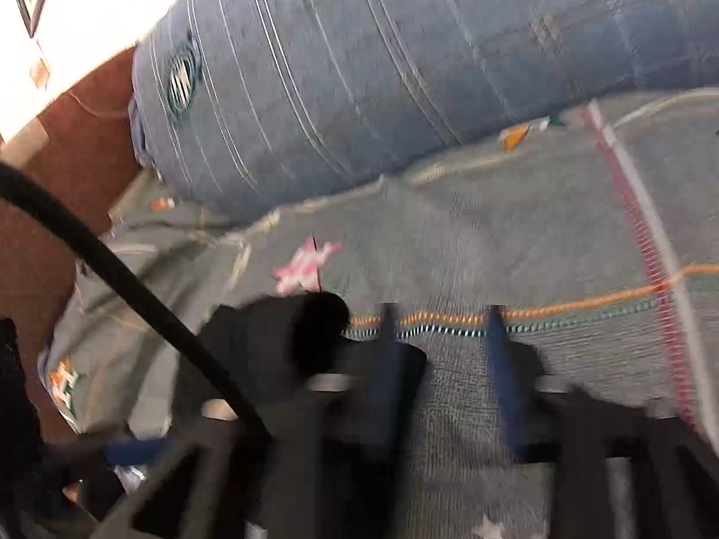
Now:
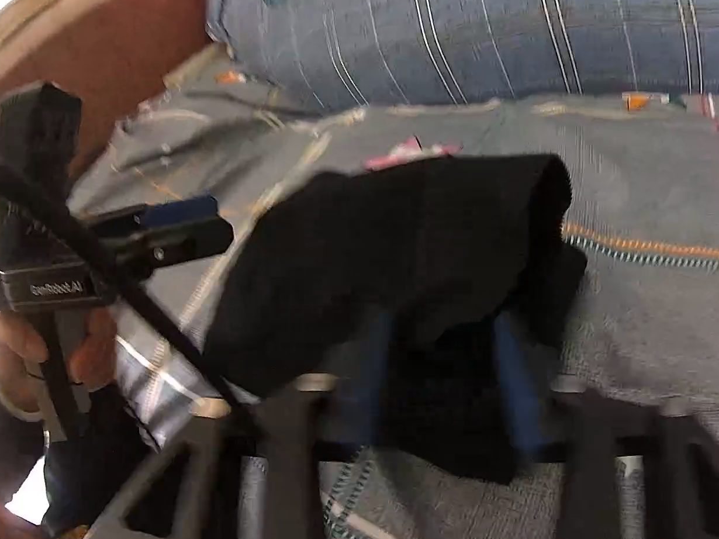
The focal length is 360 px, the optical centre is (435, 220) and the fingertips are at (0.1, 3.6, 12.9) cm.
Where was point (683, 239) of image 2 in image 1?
[544, 297]
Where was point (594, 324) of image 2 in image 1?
[435, 411]
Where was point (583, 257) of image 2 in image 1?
[428, 346]
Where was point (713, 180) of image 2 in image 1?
[587, 212]
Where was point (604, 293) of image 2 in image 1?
[448, 379]
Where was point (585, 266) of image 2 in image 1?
[429, 356]
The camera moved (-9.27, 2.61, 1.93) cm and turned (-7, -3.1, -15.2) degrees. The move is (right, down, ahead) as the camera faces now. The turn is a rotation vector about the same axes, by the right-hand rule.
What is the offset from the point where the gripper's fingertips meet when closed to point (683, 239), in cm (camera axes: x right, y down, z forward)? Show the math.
In image 1: (544, 297)
Lens distortion: too large to triangulate
Depth: about 18.7 cm
Right of the camera: about 15.6 cm
Down from the camera: about 1.2 cm
From the fingertips = (right, down, depth) - fingertips = (15.6, 1.2, 18.7) - (0.1, 3.6, 12.9) = (15.5, -2.4, 5.8) cm
Between the fingers? no
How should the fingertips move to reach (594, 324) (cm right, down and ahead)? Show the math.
In image 1: (435, 411)
Lens distortion: too large to triangulate
Depth: about 17.0 cm
Right of the camera: about 8.3 cm
Down from the camera: about 5.4 cm
From the fingertips = (right, down, depth) - fingertips = (8.3, 5.4, 17.0) - (0.1, 3.6, 12.9) = (8.2, 1.8, 4.1) cm
Between the fingers? no
